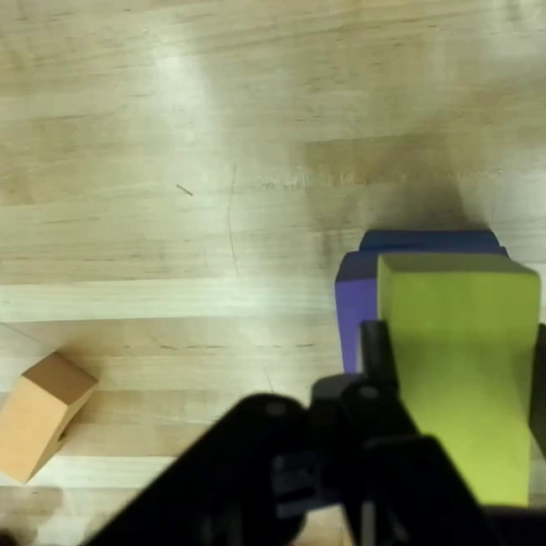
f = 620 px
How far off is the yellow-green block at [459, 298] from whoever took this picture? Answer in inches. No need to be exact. 6 inches
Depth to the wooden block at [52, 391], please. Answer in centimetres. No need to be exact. 39 centimetres
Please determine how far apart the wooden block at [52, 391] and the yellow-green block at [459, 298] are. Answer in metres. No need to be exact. 0.33 metres
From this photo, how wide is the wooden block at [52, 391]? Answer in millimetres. 42 millimetres
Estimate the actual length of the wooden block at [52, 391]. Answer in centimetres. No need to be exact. 8 centimetres
